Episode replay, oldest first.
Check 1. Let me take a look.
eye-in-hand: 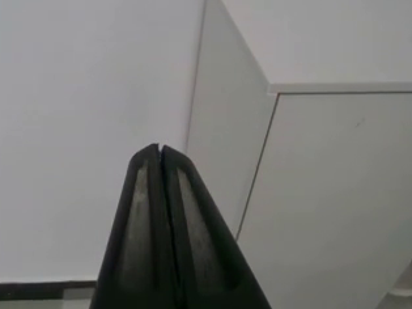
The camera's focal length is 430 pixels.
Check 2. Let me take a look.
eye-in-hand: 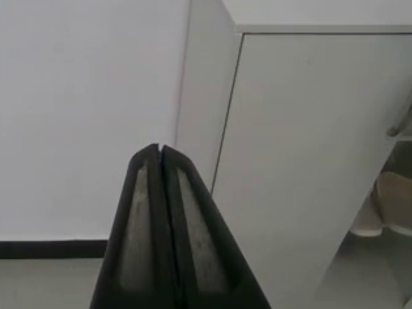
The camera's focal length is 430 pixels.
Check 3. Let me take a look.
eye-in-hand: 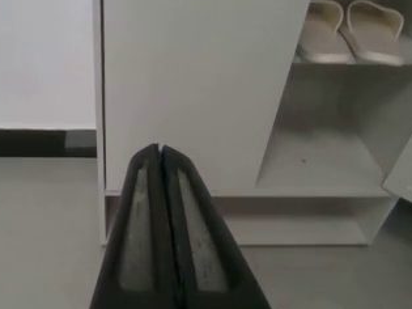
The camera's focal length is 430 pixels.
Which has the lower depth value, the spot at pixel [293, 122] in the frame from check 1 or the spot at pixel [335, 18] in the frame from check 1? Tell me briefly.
The spot at pixel [293, 122] in the frame from check 1 is closer.
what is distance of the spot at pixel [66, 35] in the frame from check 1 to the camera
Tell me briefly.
The depth is 20.1 inches.
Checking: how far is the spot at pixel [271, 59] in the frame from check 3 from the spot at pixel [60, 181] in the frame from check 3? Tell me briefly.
Roughly 17.4 inches in a straight line.
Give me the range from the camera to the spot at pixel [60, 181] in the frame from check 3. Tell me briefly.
It's roughly 29.4 inches from the lens.
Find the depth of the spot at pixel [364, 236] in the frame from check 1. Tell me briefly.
18.3 inches from the camera.
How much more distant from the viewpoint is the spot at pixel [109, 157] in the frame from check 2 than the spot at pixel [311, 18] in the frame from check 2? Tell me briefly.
I'd say 13.8 inches.
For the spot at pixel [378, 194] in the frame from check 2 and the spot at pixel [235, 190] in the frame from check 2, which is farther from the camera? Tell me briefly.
The spot at pixel [378, 194] in the frame from check 2 is further away.
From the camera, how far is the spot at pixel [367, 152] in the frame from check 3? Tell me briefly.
The camera is 28.9 inches from the spot at pixel [367, 152] in the frame from check 3.
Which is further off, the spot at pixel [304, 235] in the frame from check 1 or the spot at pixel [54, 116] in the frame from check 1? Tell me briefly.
The farther one is the spot at pixel [54, 116] in the frame from check 1.
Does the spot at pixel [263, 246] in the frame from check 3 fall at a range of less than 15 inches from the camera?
no
